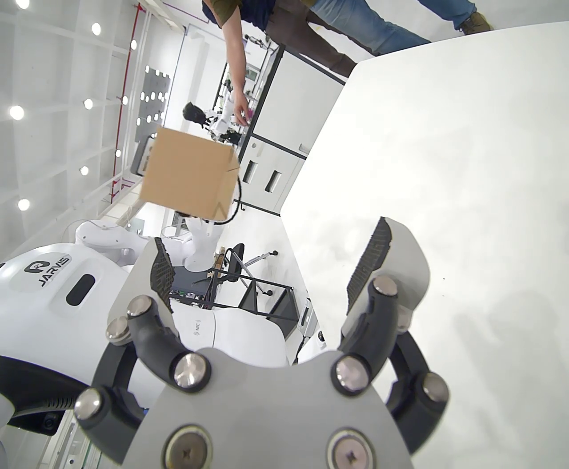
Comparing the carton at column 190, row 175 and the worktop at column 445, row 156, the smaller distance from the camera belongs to the carton.
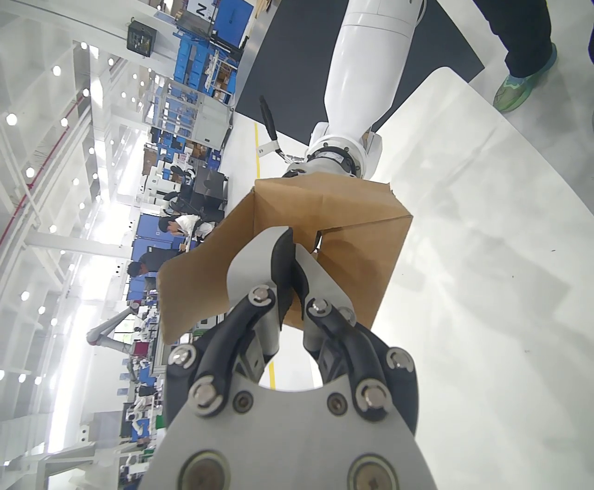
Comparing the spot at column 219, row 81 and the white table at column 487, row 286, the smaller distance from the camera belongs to the white table at column 487, row 286.
